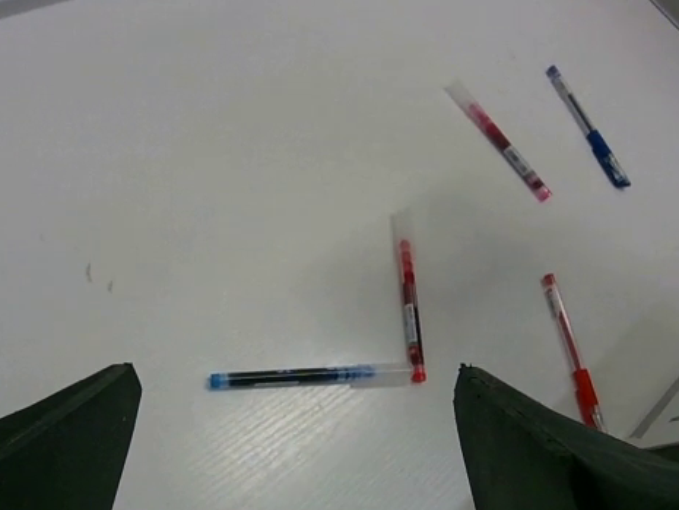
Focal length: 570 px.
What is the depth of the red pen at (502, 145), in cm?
54.0
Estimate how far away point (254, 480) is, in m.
0.355
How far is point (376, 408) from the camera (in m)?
0.396
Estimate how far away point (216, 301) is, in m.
0.393
